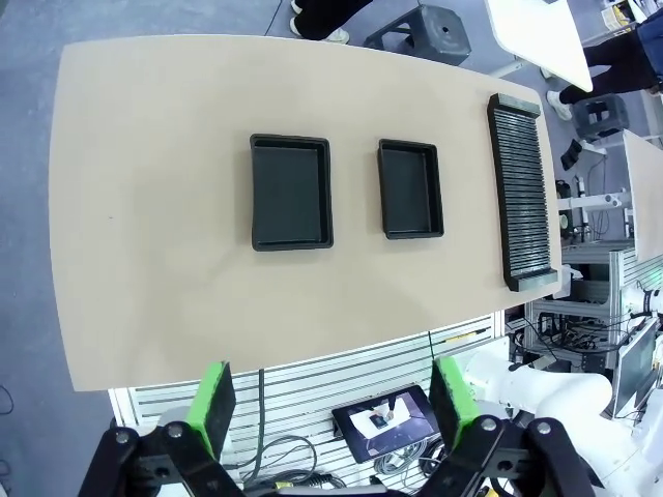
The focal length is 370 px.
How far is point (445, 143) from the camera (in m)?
0.768
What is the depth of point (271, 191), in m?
0.617
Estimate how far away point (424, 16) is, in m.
1.343
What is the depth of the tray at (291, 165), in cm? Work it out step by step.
Actual size: about 12.8 cm
Edges: (254, 193), (329, 191)
Size in the image = sqrt((329 - 254)^2 + (193 - 191)^2) = 75 px
Depth = focal length * actual size / size in the image = 370 * 12.8 / 75 = 63.1 cm
